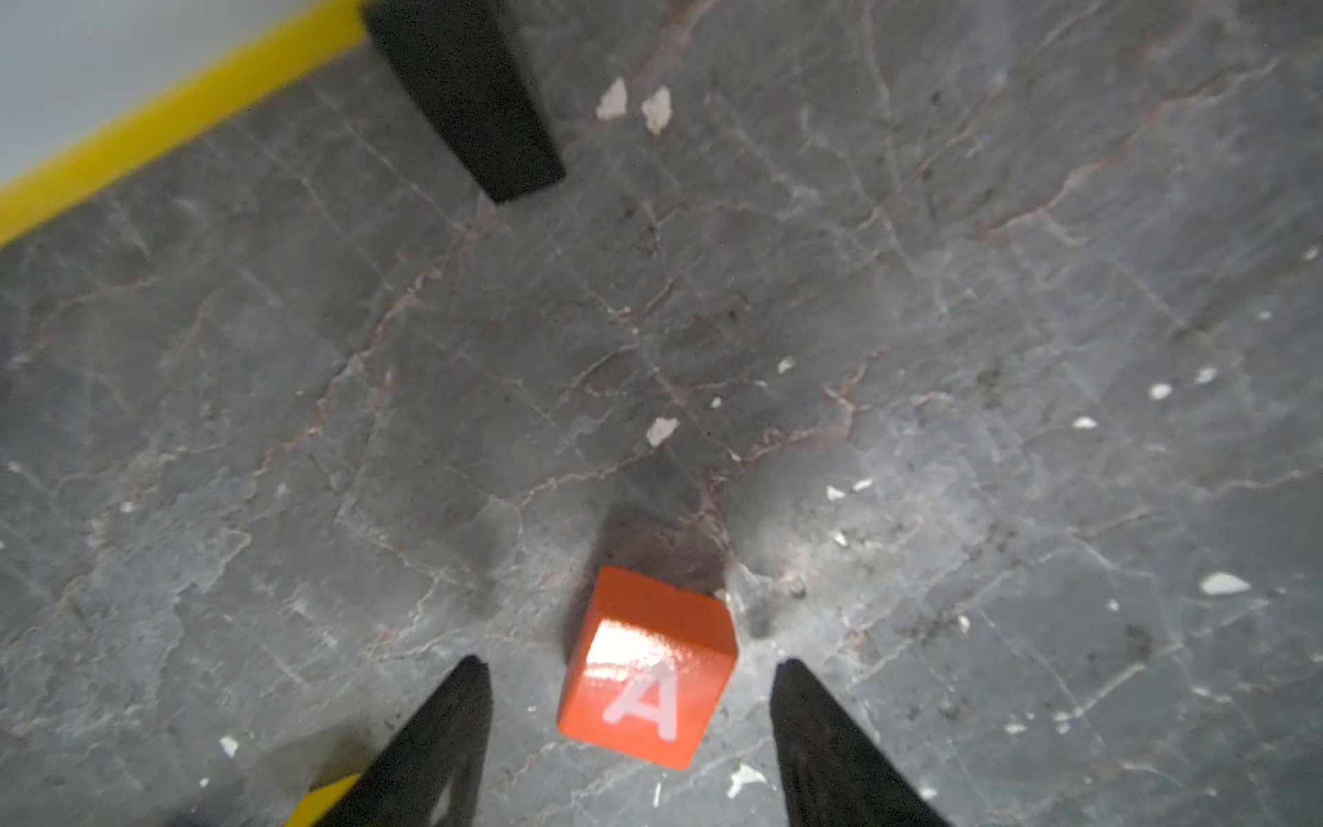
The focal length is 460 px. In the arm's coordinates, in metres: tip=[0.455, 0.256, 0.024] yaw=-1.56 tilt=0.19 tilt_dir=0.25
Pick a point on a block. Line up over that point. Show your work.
Block: pixel (646, 673)
Spot straight below the gripper: (640, 677)
Offset right in the image ≈ 0.001 m
Offset up in the image ≈ 0.003 m
Image right, in the arm's axes = (cos(yaw), sin(yaw)) = (cos(-1.56), sin(-1.56)) = (0.011, -1.000)
Image up, in the arm's axes = (-sin(yaw), cos(yaw)) = (1.000, 0.011)
Move = offset right · image right + offset up · image up = 0.001 · (0.011, -1.000) + 0.003 · (1.000, 0.011) = (0.003, -0.001) m
Target = tip + move = (0.455, 0.256) + (0.003, -0.001) = (0.458, 0.255) m
Length of the move = √(0.003² + (-0.001)²) = 0.003 m
Already lined up (within 0.02 m)? 0.003 < 0.02, so yes
